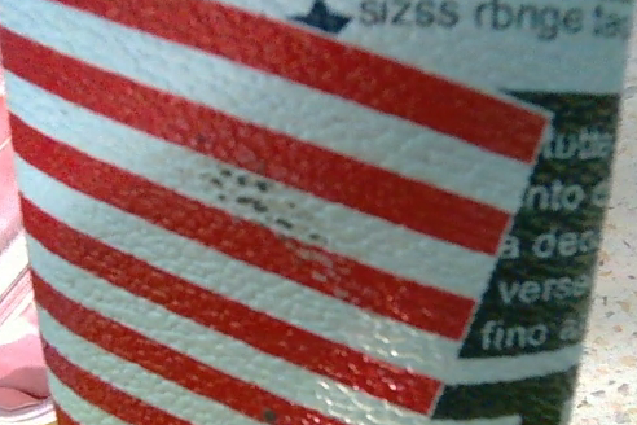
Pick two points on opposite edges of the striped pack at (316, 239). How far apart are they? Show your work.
Physical size ~ 6.1 cm
Edge pixels: (27, 239), (600, 239)
Apparent size = 600 - 27 = 573 px
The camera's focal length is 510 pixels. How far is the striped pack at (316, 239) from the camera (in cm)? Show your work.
Depth = focal length * physical size / apparent size = 510 * 6.1 / 573 = 5.4 cm
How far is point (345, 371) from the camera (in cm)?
5.2
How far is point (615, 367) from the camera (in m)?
0.149
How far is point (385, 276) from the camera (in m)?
0.049
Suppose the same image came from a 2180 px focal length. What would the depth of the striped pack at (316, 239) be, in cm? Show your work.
Depth = focal length * physical size / apparent size = 2180 * 6.1 / 573 = 23.2 cm
